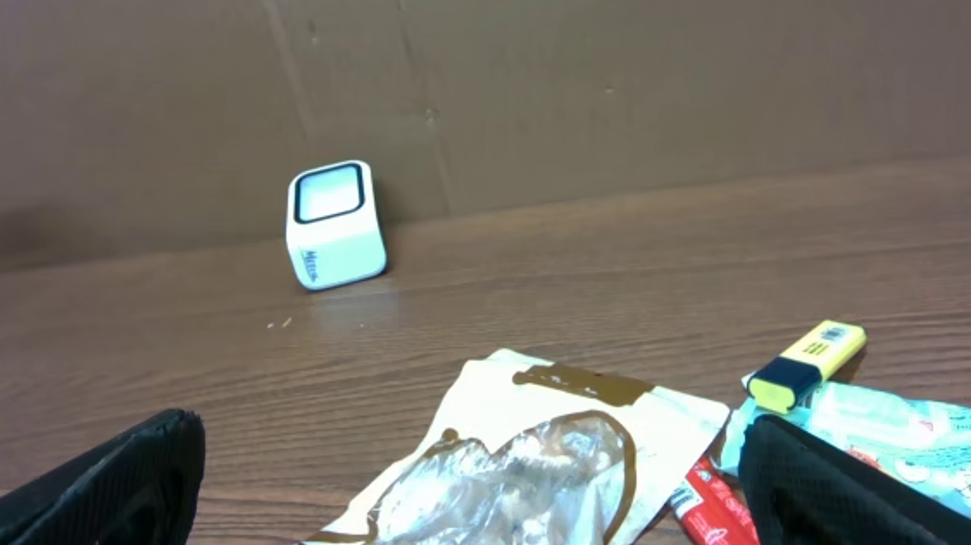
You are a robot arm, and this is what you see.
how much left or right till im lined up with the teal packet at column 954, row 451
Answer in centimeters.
Right: 20.4 cm.
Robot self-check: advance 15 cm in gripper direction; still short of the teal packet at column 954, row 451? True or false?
False.
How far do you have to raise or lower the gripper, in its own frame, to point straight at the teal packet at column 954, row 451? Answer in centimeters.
Down: 11.1 cm.
